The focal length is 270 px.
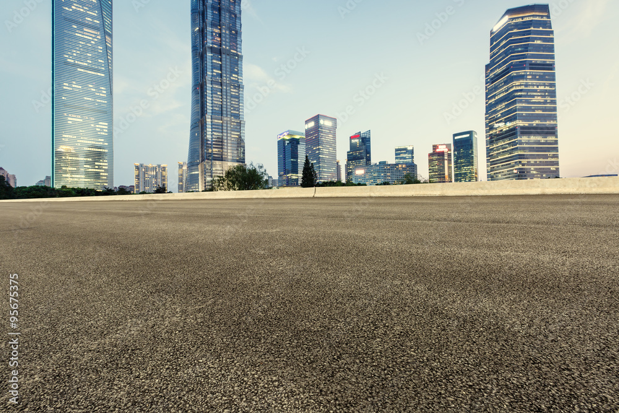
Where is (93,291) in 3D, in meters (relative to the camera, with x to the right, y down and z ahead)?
(-1.90, 0.74, 2.39)

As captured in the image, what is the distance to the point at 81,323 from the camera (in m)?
1.78

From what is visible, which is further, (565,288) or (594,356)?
(565,288)

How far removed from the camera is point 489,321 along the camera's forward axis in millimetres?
1633

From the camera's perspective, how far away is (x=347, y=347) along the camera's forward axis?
140cm

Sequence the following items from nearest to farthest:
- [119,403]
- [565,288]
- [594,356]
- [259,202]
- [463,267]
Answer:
[119,403], [594,356], [565,288], [463,267], [259,202]

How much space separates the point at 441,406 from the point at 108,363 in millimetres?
1505

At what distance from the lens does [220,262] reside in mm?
3230

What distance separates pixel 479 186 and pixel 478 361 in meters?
15.3

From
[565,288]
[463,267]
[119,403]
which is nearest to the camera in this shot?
[119,403]

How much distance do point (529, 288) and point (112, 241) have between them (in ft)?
19.7

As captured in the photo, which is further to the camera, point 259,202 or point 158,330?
point 259,202

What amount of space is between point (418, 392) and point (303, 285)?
1.39 meters

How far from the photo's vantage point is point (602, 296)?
1.99 metres

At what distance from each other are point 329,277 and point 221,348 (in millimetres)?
1331

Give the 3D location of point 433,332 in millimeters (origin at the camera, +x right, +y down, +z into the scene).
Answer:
(693, 705, 1523)

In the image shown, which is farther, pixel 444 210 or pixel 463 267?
pixel 444 210

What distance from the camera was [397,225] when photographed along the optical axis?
5.71 metres

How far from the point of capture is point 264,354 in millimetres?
1364

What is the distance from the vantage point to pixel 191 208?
12469mm

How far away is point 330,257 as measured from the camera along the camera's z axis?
10.8 ft

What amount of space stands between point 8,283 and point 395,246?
4365mm

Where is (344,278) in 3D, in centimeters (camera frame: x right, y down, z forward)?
(32, 67, 252)
